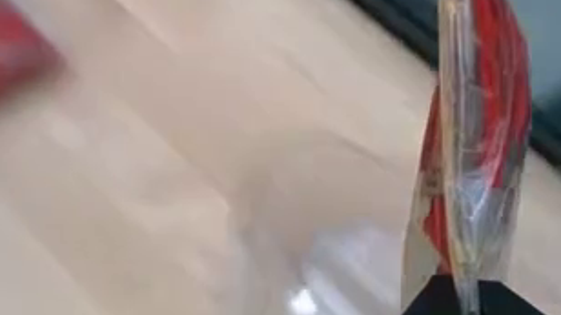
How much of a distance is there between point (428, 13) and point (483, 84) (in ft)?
0.972

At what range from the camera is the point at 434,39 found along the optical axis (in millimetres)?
383

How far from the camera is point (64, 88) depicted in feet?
1.382

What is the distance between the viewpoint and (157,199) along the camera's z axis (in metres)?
0.380

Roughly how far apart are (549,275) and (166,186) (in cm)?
24.0

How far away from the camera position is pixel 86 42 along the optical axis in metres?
0.434

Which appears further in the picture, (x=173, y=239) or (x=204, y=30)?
(x=204, y=30)

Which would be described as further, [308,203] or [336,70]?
[336,70]

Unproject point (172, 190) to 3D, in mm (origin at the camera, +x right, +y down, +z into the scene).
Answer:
(-63, 21, 382)

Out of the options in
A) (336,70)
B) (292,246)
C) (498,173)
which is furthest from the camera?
(336,70)

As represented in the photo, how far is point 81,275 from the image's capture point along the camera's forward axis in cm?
36.8

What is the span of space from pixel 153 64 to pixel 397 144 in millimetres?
171

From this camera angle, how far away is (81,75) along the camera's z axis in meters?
0.424

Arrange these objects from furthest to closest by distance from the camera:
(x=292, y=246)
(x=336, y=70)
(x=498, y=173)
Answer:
(x=336, y=70), (x=292, y=246), (x=498, y=173)

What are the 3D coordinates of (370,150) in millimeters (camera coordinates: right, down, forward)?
(58, -5, 374)

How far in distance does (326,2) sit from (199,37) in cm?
9.0

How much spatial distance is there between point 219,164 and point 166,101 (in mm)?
59

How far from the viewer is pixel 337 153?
14.80 inches

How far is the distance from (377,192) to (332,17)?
0.133 m

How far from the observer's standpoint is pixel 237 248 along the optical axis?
361 mm

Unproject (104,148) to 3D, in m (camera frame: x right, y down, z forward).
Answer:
(-0.106, -0.005, 0.400)

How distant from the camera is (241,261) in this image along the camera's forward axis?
357mm
